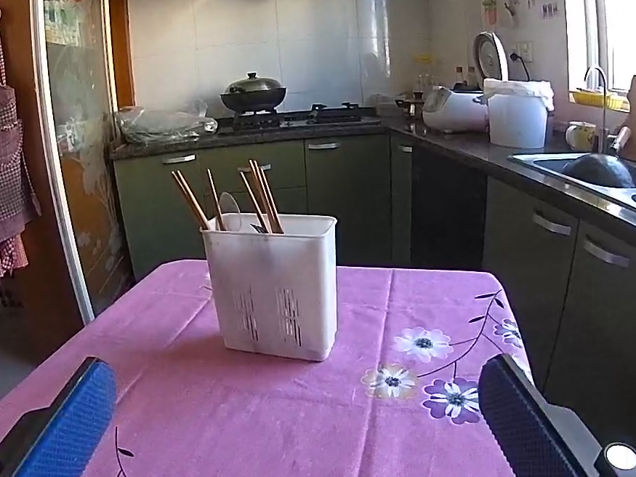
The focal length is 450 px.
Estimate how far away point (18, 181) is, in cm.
133.2
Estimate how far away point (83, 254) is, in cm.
157.7
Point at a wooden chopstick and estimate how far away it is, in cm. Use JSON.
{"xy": [204, 222], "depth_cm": 50.0}
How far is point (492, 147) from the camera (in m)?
1.317
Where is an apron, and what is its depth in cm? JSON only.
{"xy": [6, 205], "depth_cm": 130.8}
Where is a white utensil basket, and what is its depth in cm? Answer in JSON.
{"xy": [272, 283], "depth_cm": 48.2}
